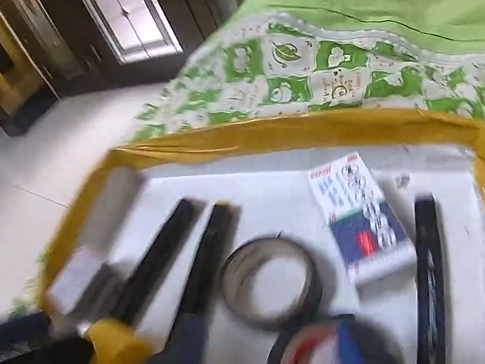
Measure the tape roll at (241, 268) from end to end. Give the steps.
Actual span ≈ 5.6 cm
Edge pixels: (223, 298), (316, 267)
Span in the image = √((316 − 223)² + (298 − 267)²) = 98 px
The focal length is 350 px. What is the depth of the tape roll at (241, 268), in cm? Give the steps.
Depth = focal length × actual span ÷ span in the image = 350 × 5.6 ÷ 98 = 20.0 cm
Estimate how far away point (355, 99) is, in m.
0.25
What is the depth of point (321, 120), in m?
0.22
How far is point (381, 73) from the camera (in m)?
0.25
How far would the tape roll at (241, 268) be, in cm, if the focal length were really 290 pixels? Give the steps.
Depth = focal length × actual span ÷ span in the image = 290 × 5.6 ÷ 98 = 16.6 cm
